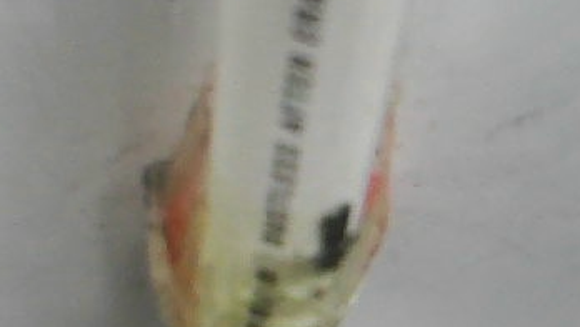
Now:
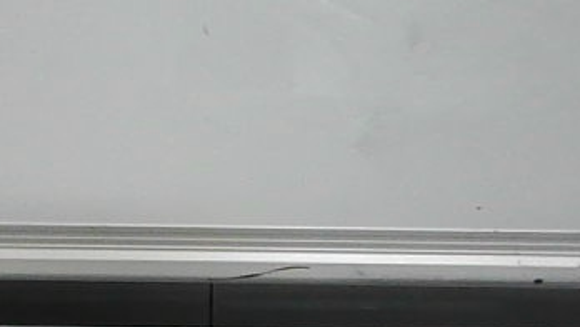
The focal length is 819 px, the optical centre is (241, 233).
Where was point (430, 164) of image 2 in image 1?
out of view
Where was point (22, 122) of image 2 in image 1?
out of view
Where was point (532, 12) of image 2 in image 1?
out of view
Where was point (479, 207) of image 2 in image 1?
out of view
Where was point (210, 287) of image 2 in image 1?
out of view
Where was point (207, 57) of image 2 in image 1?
out of view
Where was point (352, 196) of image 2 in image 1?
out of view
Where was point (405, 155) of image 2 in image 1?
out of view
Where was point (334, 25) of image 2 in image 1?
out of view
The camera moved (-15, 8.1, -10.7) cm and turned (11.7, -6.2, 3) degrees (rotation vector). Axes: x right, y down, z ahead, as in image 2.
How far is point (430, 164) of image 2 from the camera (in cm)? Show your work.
Same point in image 1: out of view, so can't triangulate
Depth ≈ 23.8 cm
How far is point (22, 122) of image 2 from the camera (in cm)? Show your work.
Same point in image 1: out of view, so can't triangulate
Depth ≈ 23.0 cm
